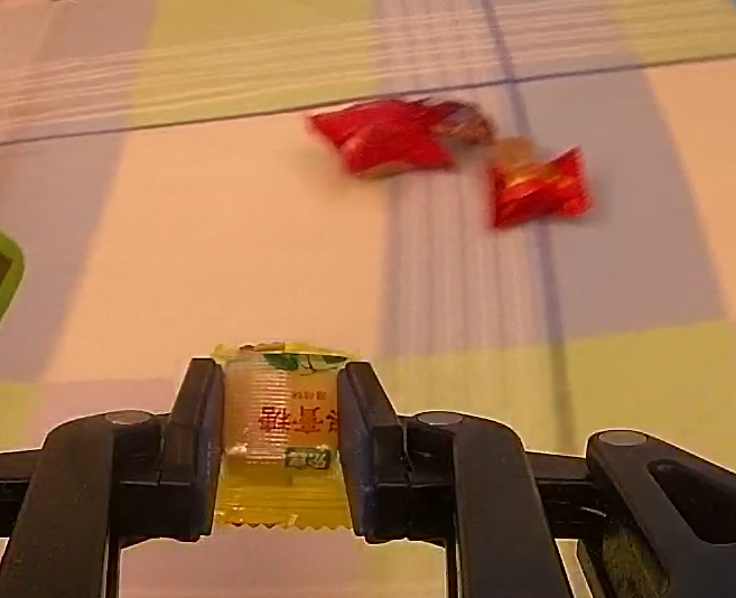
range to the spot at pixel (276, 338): 14.1 inches
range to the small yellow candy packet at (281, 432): 5.2 inches
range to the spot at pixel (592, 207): 15.1 inches
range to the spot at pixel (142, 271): 15.5 inches
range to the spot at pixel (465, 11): 19.6 inches
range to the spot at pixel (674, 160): 15.5 inches
